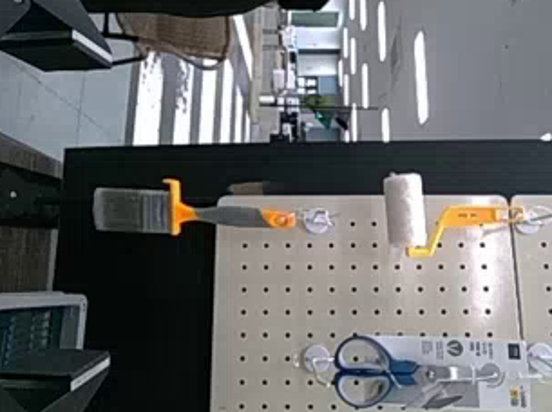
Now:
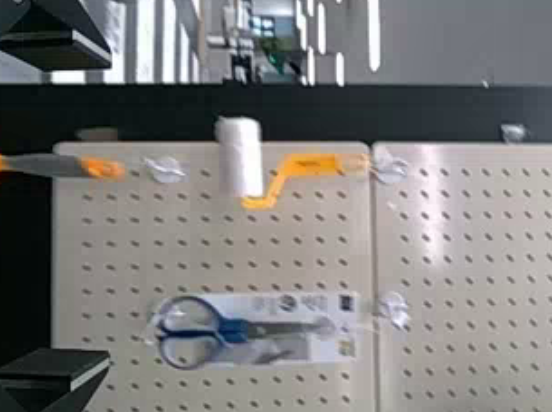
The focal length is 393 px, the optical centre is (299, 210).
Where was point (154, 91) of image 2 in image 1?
[297, 149]
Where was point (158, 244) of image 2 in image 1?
[307, 290]
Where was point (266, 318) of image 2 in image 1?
[434, 362]
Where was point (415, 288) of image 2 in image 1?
out of view
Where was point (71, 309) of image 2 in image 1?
[228, 352]
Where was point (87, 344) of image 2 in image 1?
[241, 385]
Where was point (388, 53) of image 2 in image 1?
[437, 107]
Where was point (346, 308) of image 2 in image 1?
[514, 356]
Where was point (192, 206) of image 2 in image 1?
[341, 255]
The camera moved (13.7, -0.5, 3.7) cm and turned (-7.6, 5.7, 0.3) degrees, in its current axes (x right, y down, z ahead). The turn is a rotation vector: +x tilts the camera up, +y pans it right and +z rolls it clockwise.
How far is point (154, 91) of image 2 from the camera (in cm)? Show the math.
Match in image 1: (297, 149)
Lens distortion: small
Without the rotation = (297, 149) rotated by (7.6, -5.7, -0.3) degrees = (257, 94)
Shift in x = 257 - 154 = 103 px
Pixels from centre = 257 - 299 = -42 px
Depth = (focal length * move right - pixels from centre * move ahead) / shift = (393 * 13.7 - (-42) * 3.7) / 103 = (5384.1 - (-155.4)) / 103 = 5539.5 / 103 = 53.8 cm
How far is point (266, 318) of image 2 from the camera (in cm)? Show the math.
Match in image 1: (434, 362)
Lens distortion: small
Without the rotation = (434, 362) rotated by (7.6, -5.7, -0.3) degrees = (388, 301)
Shift in x = 388 - 266 = 122 px
Pixels from centre = 388 - 299 = 89 px
Depth = (focal length * move right - pixels from centre * move ahead) / shift = (393 * 13.7 - 89 * 3.7) / 122 = (5384.1 - 329.3) / 122 = 5054.8 / 122 = 41.4 cm
